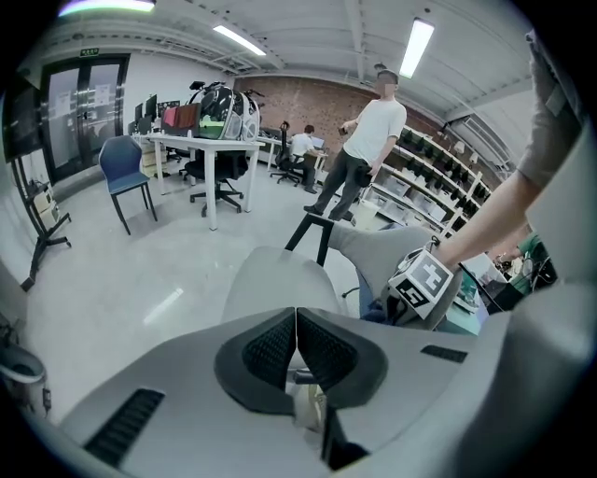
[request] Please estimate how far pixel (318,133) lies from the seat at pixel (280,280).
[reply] Roughly 363.6 cm.
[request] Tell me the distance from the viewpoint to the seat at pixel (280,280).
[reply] Roughly 47.7 cm.
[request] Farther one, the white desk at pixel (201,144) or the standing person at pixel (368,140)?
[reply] That's the standing person.
